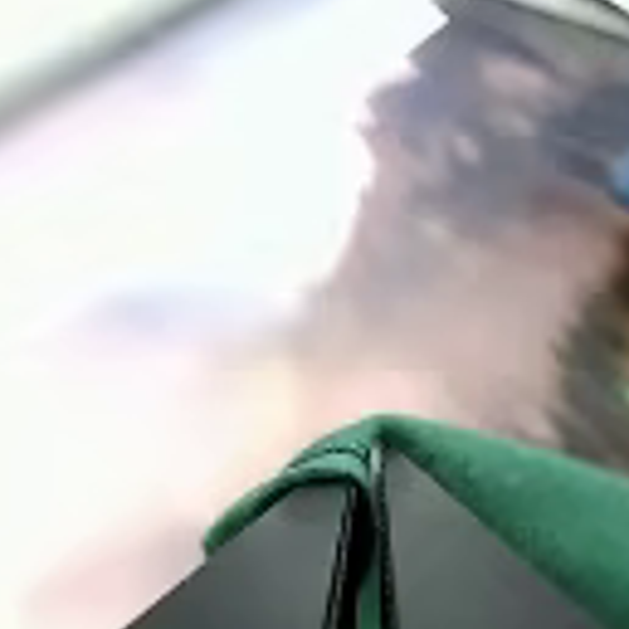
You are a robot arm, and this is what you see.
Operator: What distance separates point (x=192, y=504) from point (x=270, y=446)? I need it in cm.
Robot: 7.4 centimetres
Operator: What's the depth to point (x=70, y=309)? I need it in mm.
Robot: 984 millimetres
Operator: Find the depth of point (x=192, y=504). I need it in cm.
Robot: 83.9 centimetres
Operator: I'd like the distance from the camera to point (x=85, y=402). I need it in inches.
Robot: 35.9 inches
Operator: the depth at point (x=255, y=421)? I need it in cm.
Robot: 89.0 centimetres
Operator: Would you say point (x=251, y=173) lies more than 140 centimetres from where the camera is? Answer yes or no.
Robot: no
